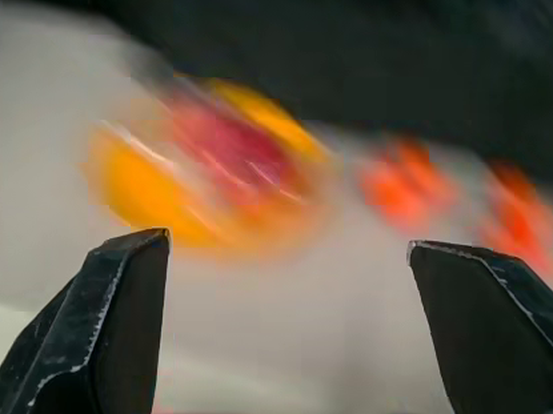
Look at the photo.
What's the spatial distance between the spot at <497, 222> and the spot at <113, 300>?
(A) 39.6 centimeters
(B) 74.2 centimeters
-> A
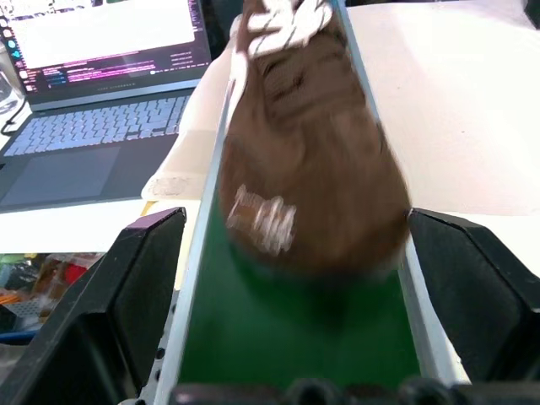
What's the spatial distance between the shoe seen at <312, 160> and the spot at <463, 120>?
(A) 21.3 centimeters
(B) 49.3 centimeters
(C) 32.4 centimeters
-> A
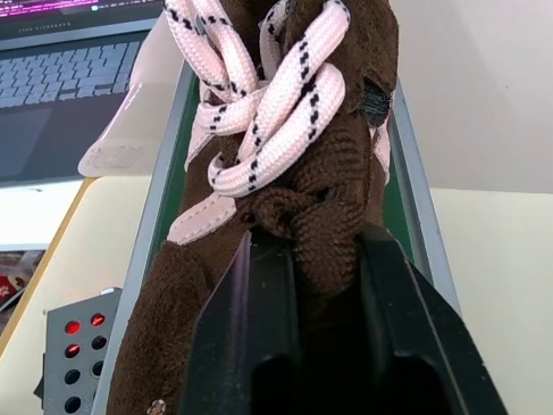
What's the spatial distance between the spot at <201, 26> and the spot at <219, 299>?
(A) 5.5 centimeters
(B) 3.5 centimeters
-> A
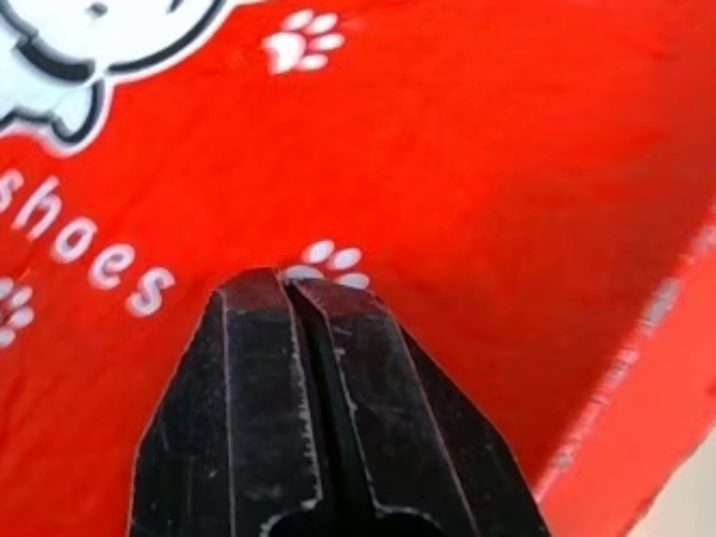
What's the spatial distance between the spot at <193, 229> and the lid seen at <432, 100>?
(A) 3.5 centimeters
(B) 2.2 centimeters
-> A
